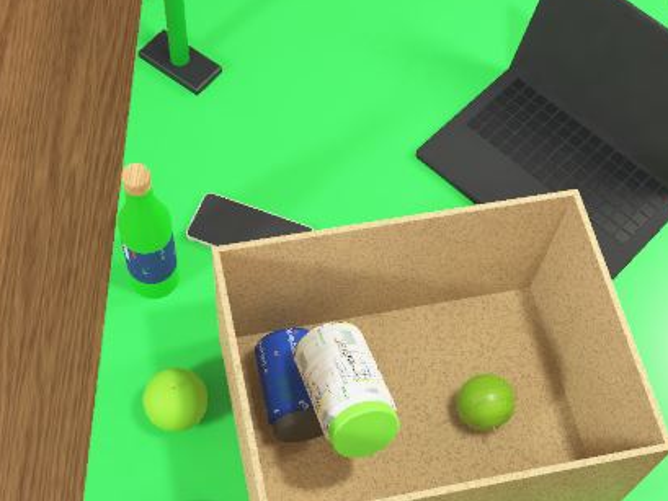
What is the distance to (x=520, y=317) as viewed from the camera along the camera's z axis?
1359mm

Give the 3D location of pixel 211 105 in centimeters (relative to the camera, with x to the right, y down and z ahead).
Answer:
(-16.6, -19.6, 149.3)

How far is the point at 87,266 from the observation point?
89.04 inches

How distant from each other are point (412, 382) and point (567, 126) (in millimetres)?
435

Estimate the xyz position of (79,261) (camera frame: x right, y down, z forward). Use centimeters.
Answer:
(-52.6, 2.4, 226.6)

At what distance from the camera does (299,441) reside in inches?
49.44

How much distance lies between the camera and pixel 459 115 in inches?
58.81

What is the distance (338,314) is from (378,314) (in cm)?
5.3

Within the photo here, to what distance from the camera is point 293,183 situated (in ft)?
4.72

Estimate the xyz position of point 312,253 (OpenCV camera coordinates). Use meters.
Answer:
(-0.023, 0.004, 1.180)

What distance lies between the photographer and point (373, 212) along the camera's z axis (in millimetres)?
1424

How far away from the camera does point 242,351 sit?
1.31 metres

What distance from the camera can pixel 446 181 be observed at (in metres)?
1.45

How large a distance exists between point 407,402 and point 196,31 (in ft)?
2.03

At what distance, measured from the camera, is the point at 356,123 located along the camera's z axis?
4.896ft
